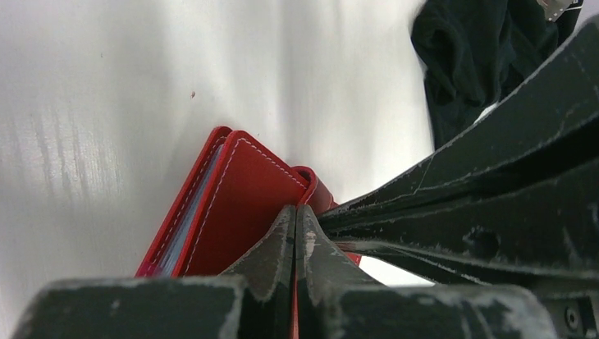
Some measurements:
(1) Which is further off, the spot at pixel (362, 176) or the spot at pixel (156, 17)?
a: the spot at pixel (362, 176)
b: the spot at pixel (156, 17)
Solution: a
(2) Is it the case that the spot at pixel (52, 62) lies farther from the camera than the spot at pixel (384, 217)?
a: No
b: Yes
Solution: a
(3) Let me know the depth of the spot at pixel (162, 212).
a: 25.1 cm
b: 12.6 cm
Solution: b
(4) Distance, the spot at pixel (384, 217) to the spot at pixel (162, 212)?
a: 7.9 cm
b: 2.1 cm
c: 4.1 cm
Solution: a
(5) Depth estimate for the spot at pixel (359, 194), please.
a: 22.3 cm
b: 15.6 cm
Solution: a
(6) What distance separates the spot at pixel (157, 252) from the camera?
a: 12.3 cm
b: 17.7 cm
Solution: a
